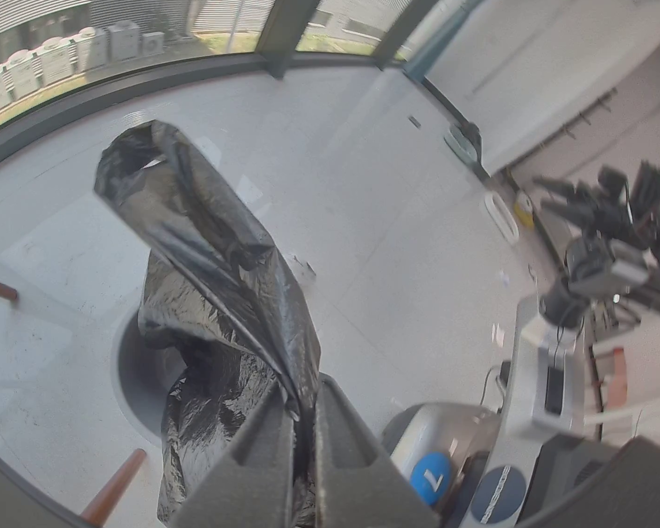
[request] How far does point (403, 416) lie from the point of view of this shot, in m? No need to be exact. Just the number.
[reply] 0.46
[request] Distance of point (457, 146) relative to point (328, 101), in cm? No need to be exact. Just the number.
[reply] 133
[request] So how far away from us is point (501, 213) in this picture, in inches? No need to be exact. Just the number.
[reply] 73
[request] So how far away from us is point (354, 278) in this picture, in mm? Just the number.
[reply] 743
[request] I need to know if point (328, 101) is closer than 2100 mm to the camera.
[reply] yes
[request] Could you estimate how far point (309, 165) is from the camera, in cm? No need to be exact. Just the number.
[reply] 83
